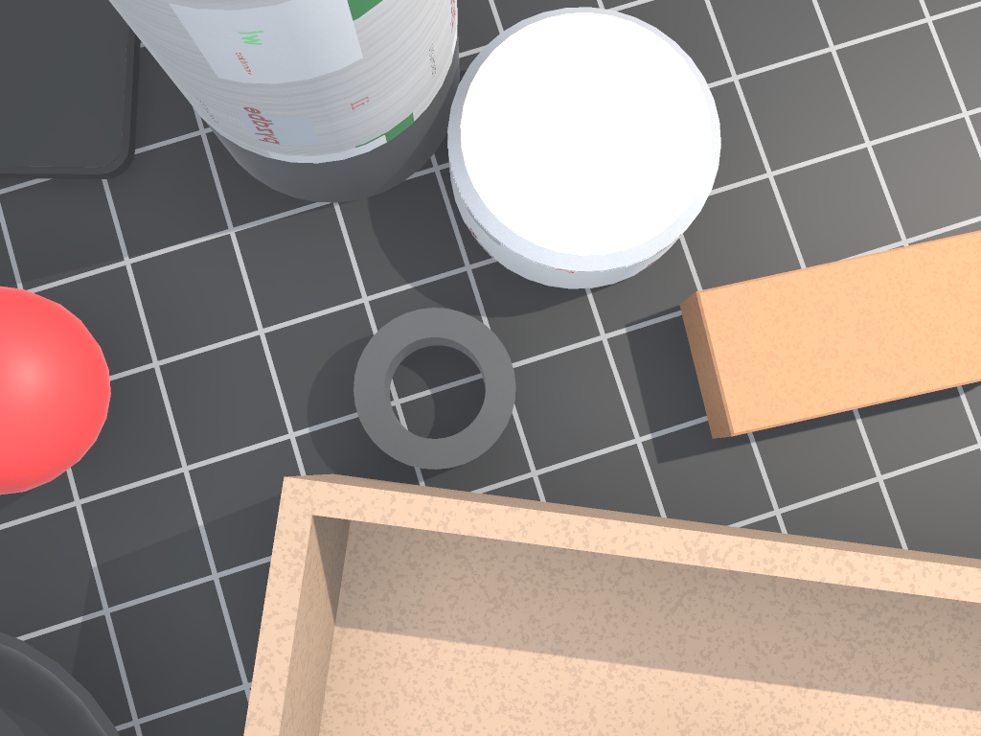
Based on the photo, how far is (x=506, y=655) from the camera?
285 millimetres

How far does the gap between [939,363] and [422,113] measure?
177mm

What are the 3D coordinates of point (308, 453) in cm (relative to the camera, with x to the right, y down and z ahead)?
(-6.0, 2.8, 29.4)

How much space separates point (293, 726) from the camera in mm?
231

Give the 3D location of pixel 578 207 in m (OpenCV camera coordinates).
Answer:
(0.027, -0.049, 0.268)

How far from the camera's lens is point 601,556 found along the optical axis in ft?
0.947

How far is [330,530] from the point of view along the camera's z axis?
24.9 centimetres

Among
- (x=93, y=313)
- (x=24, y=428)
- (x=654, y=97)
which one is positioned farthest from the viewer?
(x=93, y=313)

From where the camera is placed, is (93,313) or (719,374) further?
(93,313)

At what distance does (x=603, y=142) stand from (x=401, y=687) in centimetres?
18.2

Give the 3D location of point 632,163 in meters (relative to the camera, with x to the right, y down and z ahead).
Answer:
(0.043, -0.062, 0.270)

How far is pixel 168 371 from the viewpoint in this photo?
29.6 centimetres

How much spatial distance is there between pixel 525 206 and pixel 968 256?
14.1cm

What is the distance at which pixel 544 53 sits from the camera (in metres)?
0.274

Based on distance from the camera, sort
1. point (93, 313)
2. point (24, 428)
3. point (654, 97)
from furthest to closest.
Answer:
point (93, 313) > point (654, 97) > point (24, 428)

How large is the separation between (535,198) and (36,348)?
0.149 m

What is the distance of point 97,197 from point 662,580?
9.01 inches

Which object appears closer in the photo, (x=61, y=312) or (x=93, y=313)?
(x=61, y=312)

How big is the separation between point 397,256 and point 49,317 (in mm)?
108

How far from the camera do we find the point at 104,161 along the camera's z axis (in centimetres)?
29.5

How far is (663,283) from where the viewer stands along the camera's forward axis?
0.990 ft

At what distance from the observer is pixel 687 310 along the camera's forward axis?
292mm

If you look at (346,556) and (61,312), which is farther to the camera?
(346,556)
